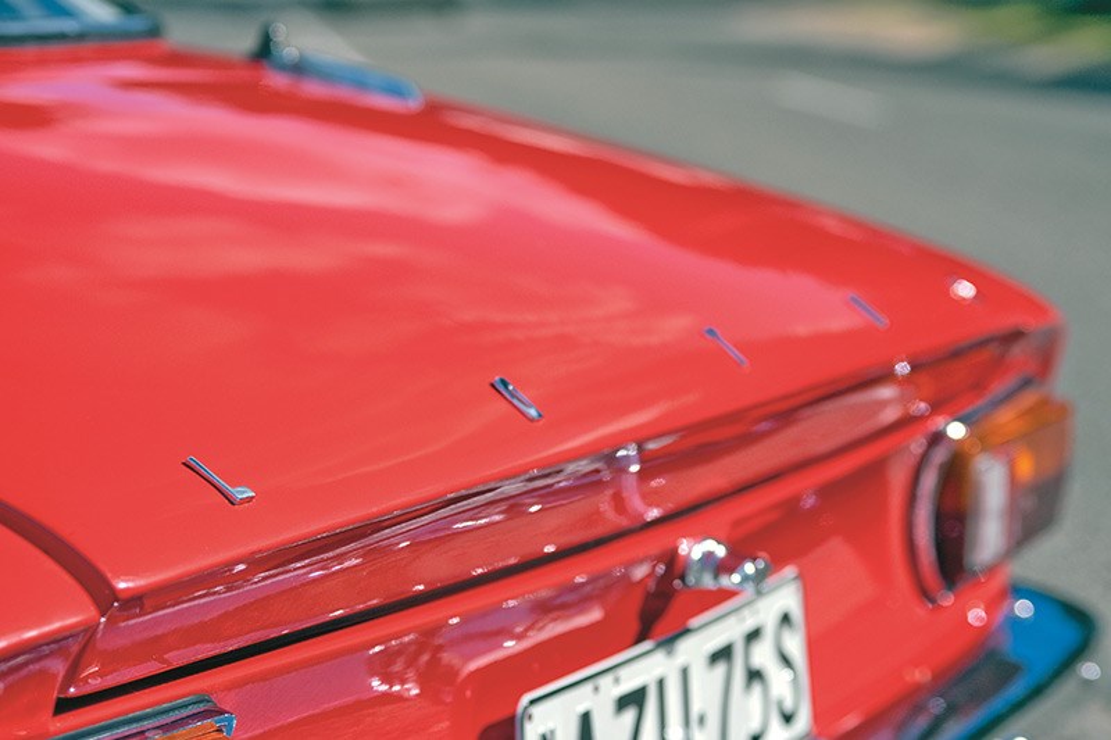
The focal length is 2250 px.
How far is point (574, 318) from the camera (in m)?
2.075
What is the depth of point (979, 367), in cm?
231.8
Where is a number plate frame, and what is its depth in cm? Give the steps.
Location: (693, 679)
Opposite edges: (515, 726), (804, 649)
Apparent size = sqrt((804 - 515)^2 + (726 - 649)^2) = 299 px
True size ≈ 26.4 cm
Distance from the camera = focal length * true size / apparent size = 2250 * 26.4 / 299 = 198.7 cm
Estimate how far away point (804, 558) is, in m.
2.136
